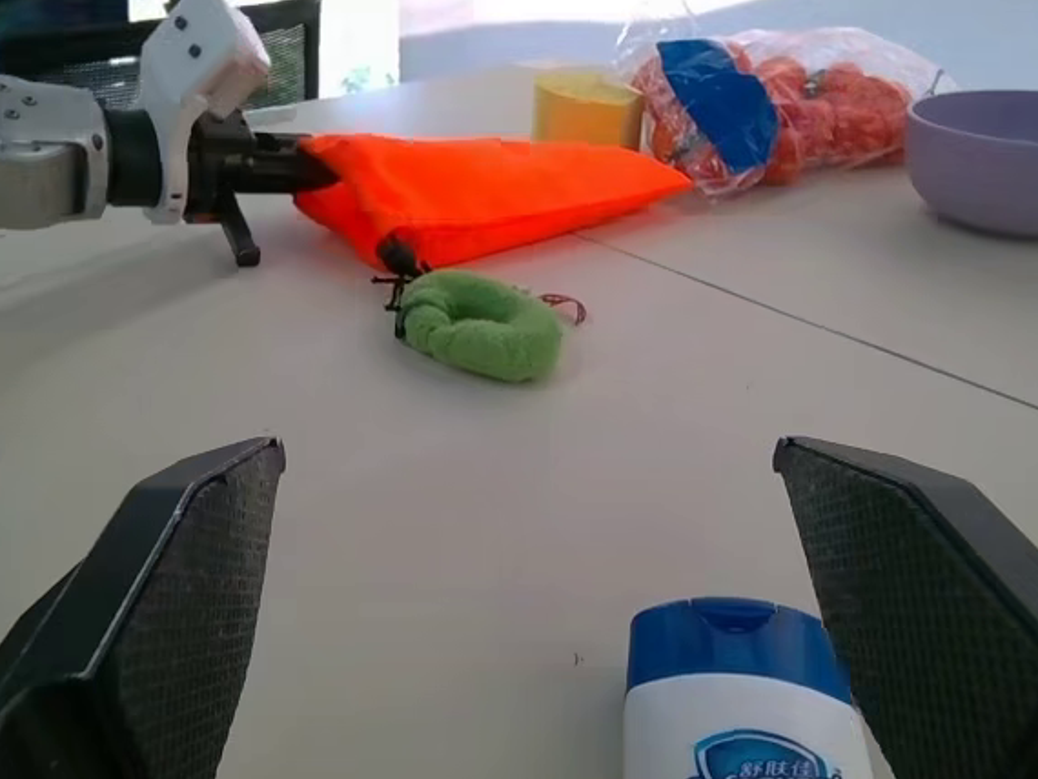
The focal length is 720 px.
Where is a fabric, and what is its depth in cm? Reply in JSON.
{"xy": [461, 201], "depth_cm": 36.9}
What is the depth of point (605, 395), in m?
0.272
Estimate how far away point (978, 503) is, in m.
0.071
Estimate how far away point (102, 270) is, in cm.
39.3
